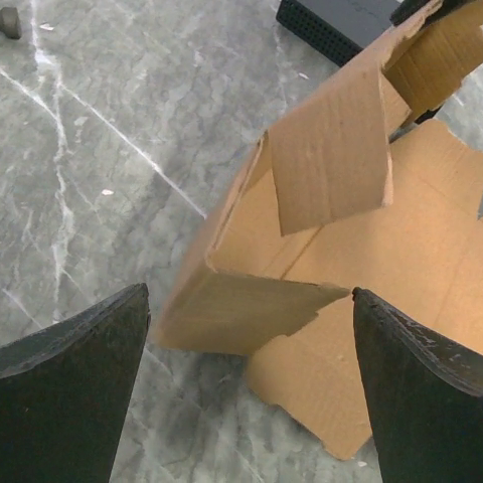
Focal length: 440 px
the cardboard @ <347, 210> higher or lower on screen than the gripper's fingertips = higher
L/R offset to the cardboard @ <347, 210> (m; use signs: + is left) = -0.028
